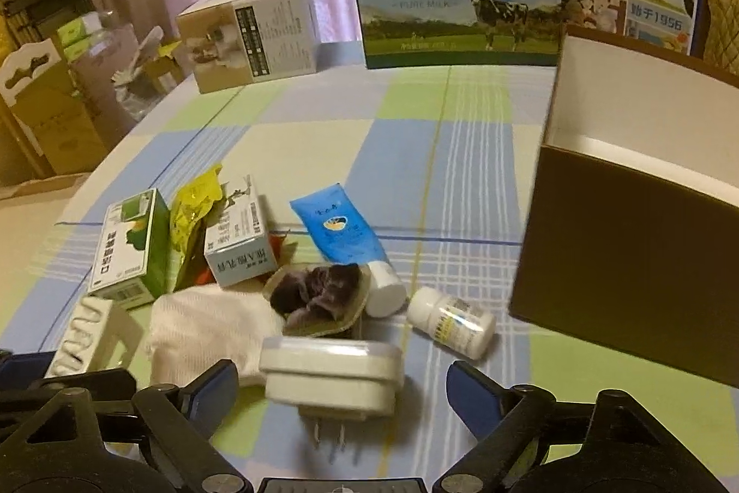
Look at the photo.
in this photo, which way does the tube have to slide to end up at the bottle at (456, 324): right or left?
Right
The location of the tube at (332, 220): how do I move the brown box at (650, 249) there, using the camera's left/right, up/down and forward/back? (Unit: meters)
0.151 meters to the left, then 0.029 meters up, then 0.164 meters forward
Ignoring left and right, is the bottle up or down from the tube in the picture?
Down
In this gripper camera view, is the bottle narrow enough to fit between fingers that open to 0.05 meters? Write 1 for yes and 0 for no.
1
For a robot that picked up the bottle, which way would it carry it to reach the cloth at (199, 326), left or right in the frame?
Left
Should the cloth at (199, 326) go down or up in the frame in order to reach the tube?
Up
